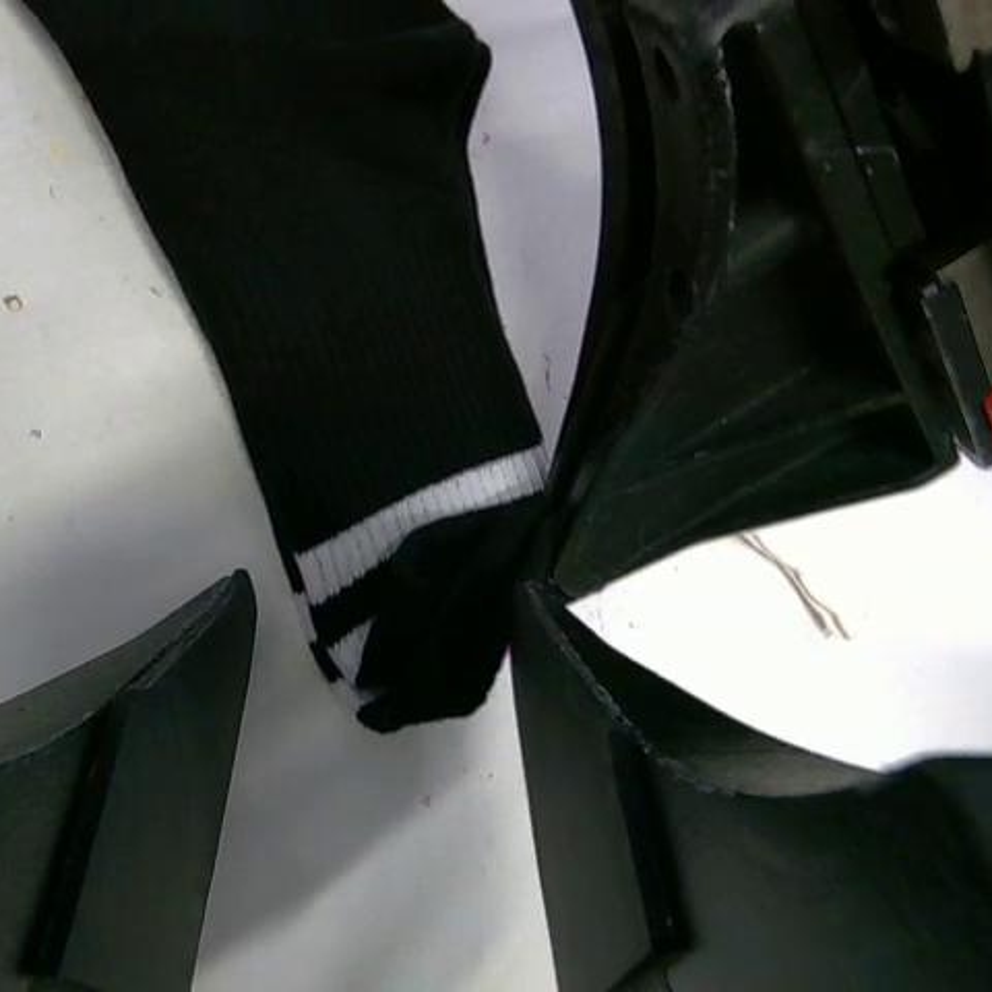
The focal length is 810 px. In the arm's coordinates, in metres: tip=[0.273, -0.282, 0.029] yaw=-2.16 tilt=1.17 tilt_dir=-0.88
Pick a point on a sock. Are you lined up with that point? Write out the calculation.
Sock: at (286, 133)
Spot straight below the gripper: (340, 601)
Gap right in the picture ≈ -0.019 m
Gap up in the picture ≈ 0.093 m
Picture right, in the arm's axes = (cos(yaw), sin(yaw)) = (cos(-2.16), sin(-2.16)) = (-0.556, -0.831)
Picture up, in the arm's axes = (-sin(yaw), cos(yaw)) = (0.831, -0.556)
Move = gap right × picture right + gap up × picture up = -0.019 × (-0.556, -0.831) + 0.093 × (0.831, -0.556) = (0.088, -0.036) m
New position = tip + move = (0.273, -0.282) + (0.088, -0.036) = (0.361, -0.318) m
Distance to move = √(0.088² + (-0.036)²) = 0.095 m
Lined up (within 0.02 m)? 0.095 ≥ 0.02, so no
